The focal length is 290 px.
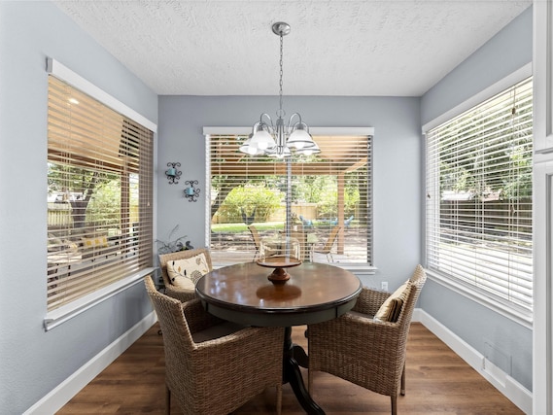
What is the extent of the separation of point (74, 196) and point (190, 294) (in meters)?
1.11

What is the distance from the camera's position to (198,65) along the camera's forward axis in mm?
2674

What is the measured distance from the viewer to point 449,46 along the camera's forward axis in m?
2.25

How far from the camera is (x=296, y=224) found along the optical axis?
343 cm

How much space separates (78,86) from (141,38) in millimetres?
584

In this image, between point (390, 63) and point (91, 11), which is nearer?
point (91, 11)

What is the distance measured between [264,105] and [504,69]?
2224 mm

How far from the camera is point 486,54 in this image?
2180mm

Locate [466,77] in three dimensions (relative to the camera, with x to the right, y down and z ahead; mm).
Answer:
(1629, -1118, 2445)

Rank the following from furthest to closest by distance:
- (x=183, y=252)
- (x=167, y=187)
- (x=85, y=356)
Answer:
(x=167, y=187)
(x=183, y=252)
(x=85, y=356)

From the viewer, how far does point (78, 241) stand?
223 centimetres

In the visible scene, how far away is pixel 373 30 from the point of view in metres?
2.08

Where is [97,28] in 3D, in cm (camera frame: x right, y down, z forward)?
(-128, -128, 217)

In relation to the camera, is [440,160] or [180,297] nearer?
[180,297]

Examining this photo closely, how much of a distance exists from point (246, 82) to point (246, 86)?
120mm

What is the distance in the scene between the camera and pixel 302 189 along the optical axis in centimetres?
343

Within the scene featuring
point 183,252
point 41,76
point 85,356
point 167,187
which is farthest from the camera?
point 167,187

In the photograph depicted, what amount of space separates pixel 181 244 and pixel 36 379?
5.44 ft

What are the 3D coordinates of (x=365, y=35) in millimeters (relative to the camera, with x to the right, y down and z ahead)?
(663, -1269, 2136)

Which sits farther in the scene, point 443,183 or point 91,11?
point 443,183

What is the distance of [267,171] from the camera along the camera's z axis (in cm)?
344

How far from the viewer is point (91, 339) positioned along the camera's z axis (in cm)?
230

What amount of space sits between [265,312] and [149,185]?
2373mm
